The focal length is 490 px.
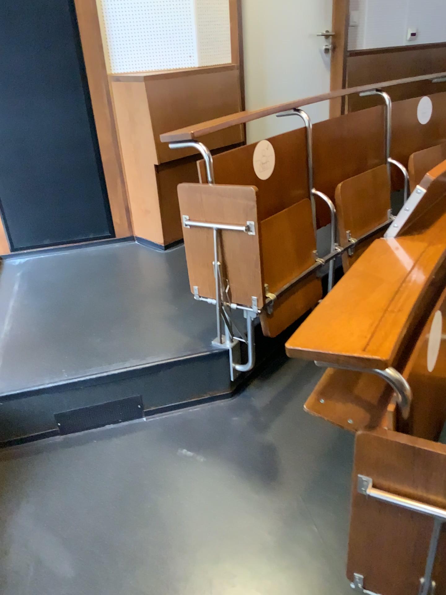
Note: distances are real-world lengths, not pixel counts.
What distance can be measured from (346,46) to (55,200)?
219 centimetres

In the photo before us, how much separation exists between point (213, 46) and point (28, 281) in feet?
5.21

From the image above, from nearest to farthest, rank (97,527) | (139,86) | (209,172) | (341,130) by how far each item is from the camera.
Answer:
(97,527) → (209,172) → (341,130) → (139,86)

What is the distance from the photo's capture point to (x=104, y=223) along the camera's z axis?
2828 mm

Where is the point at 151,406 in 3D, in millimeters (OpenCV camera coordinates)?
(-269, 438, 1866)

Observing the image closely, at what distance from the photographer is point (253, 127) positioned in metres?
2.40

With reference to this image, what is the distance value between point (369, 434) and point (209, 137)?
1981mm

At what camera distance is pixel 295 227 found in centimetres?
194

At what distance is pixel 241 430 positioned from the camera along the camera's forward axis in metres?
1.77

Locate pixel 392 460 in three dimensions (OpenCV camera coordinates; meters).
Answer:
(0.29, 0.29, 0.84)

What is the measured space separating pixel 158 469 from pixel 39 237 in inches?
64.9

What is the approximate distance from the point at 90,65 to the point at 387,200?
163 cm

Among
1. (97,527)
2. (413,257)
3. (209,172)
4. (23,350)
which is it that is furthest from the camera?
(23,350)

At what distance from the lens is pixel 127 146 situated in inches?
103

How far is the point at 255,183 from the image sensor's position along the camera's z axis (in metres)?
1.85

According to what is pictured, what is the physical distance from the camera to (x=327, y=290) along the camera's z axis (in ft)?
6.23

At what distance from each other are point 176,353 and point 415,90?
6.30 feet

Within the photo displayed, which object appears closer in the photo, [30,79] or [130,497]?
[130,497]

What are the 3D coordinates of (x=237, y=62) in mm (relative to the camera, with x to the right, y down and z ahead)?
(84, -1286, 2775)

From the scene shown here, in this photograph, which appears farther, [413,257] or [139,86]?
[139,86]

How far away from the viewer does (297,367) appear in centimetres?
214

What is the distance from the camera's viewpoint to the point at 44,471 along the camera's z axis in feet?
5.39

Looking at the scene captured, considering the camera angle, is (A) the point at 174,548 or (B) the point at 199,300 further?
(B) the point at 199,300
